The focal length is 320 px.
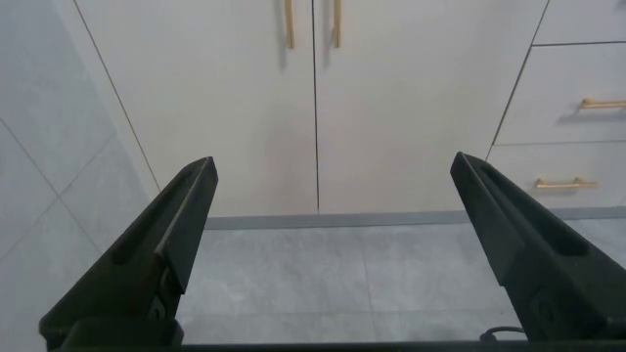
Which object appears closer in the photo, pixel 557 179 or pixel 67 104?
pixel 67 104

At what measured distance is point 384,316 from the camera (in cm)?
76.3

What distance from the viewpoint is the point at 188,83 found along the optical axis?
607 millimetres

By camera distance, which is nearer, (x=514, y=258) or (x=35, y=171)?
(x=514, y=258)

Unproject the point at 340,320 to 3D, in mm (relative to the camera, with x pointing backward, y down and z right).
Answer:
(-757, 335, 72)

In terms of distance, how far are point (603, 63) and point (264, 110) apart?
66.5cm

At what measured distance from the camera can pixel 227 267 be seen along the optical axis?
87.3 cm

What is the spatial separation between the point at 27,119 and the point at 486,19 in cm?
74.6

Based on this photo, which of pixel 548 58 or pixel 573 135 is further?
pixel 573 135

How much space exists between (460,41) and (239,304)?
2.462ft

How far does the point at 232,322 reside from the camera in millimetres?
758

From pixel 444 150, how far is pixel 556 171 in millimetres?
320

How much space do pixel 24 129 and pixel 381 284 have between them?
0.785 metres

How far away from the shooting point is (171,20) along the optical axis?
52.9cm

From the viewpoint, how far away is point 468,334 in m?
0.726

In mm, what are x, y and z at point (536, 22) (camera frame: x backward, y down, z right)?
(-549, -274, 395)

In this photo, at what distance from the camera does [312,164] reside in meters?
0.752

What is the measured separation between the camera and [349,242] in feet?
3.044

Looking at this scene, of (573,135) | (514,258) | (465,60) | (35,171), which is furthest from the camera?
(573,135)

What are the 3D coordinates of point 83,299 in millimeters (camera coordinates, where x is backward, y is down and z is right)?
(-67, 25, -48)

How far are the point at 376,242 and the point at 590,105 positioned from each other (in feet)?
1.929

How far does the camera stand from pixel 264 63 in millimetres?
584

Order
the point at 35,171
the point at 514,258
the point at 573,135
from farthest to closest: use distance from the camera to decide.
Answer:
the point at 573,135 → the point at 35,171 → the point at 514,258
